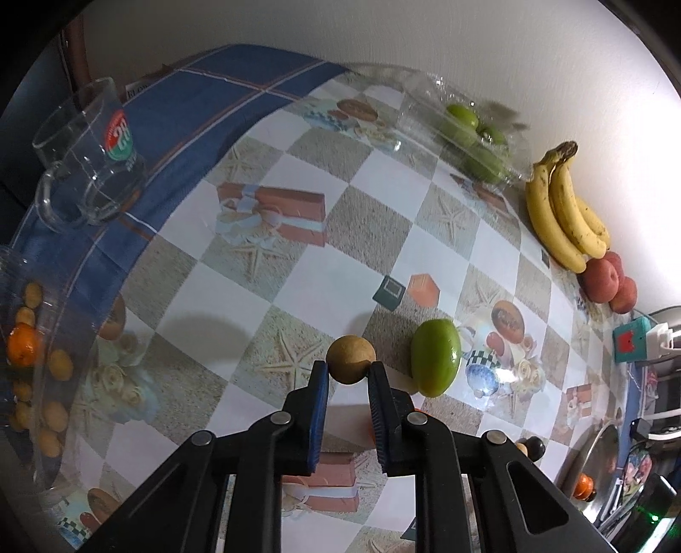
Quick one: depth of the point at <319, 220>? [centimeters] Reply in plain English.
From the lens, the point at <319, 220> is about 19.8 cm away.
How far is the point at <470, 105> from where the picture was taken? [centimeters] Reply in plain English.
Along the camera's viewing axis, the point at <470, 105> is 26.7 cm out.
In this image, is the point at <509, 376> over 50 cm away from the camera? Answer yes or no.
No
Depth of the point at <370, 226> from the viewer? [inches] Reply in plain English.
From where the picture was taken, the point at <370, 226> is about 8.2 in away.
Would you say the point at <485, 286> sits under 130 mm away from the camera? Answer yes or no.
No
